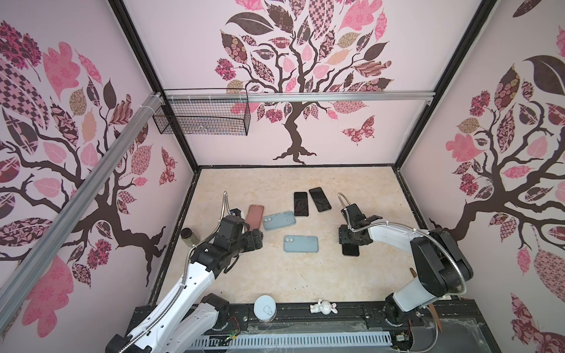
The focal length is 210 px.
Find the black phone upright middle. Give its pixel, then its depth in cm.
(300, 199), 109.2 cm
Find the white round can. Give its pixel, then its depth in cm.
(265, 309), 72.1 cm
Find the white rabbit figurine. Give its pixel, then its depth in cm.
(324, 307), 74.6 cm
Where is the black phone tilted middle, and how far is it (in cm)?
(319, 197), 108.3 cm
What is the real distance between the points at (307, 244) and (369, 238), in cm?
32.2
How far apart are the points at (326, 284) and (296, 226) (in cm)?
27.2
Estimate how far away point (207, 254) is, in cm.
53.6
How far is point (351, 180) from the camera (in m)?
1.18
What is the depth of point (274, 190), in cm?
113.2
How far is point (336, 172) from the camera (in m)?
1.22
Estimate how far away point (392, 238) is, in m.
0.58
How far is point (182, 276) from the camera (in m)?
0.49
